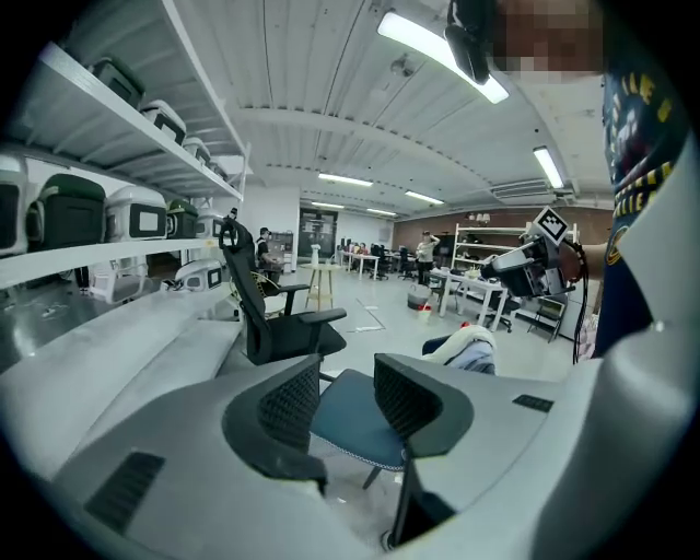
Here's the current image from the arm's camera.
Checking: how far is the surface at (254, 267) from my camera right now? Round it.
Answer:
It's 206 centimeters away.
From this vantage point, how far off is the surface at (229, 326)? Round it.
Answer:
The depth is 143 centimeters.
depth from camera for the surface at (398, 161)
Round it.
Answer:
I'd estimate 298 centimeters.
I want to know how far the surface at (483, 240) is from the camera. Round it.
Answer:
Maybe 375 centimeters.
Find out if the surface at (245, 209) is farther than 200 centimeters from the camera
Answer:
Yes
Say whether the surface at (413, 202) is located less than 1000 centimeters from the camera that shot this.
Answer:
Yes
